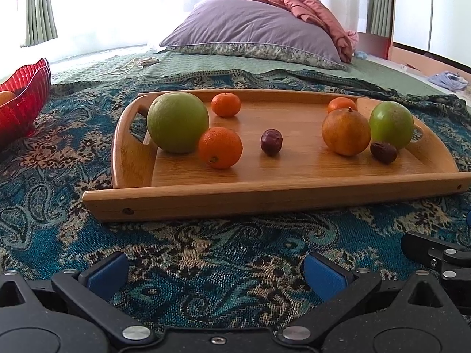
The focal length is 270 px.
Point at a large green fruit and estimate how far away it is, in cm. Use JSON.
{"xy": [178, 122], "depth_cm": 22.8}
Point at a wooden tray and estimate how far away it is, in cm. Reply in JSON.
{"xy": [278, 199], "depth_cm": 18.5}
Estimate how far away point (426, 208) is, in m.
0.198
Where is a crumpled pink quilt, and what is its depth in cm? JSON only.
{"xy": [311, 2], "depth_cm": 92.4}
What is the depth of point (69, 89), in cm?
52.5
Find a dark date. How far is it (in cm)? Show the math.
Position in the image: (271, 142)
Edge pixels: (269, 156), (273, 128)
Apparent size = sqrt((273 - 269)^2 + (156 - 128)^2) = 28 px
Physical size: about 2.7 cm
Depth = focal length * physical size / apparent size = 270 * 2.7 / 28 = 26.0 cm
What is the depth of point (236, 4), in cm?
90.6
